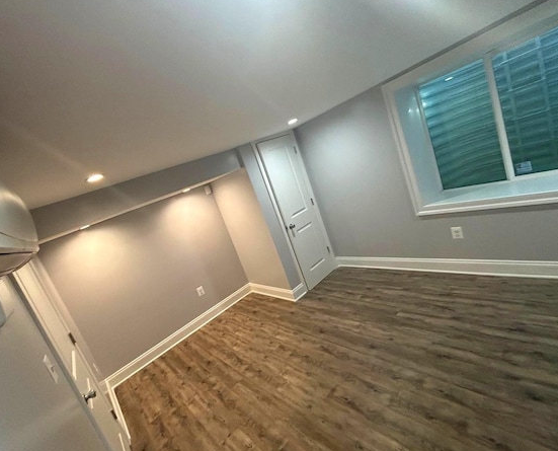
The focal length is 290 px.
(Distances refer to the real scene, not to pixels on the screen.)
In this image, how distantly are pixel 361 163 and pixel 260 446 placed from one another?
299 cm

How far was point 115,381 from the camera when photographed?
10.8 feet

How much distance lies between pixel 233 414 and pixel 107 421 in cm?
92

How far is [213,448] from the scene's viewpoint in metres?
2.08

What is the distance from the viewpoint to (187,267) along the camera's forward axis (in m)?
4.02

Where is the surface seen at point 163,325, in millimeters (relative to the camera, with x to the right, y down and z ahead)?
(-1522, 1322, 3730)

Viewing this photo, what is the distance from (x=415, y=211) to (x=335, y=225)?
1.18 metres

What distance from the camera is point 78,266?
314 cm

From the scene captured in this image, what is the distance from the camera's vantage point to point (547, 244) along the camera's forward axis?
2.57 metres

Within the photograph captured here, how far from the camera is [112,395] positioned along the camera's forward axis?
9.94ft

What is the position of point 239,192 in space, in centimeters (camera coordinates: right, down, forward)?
(-54, -45, 391)

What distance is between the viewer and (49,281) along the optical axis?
290cm

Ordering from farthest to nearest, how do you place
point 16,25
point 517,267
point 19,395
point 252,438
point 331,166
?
point 331,166 → point 517,267 → point 252,438 → point 19,395 → point 16,25

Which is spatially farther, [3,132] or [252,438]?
[252,438]

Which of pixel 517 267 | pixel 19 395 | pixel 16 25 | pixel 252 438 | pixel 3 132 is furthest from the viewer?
pixel 517 267

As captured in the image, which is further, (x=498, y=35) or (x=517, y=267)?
(x=517, y=267)

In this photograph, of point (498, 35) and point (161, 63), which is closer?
point (161, 63)

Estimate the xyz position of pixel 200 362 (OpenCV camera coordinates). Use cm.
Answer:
(-91, 156, 324)

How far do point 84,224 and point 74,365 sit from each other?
3.89 feet

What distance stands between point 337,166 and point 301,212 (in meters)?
0.79

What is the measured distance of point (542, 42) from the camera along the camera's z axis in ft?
7.93

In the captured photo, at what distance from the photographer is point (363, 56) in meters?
1.78

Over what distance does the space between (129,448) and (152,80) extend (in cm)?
270
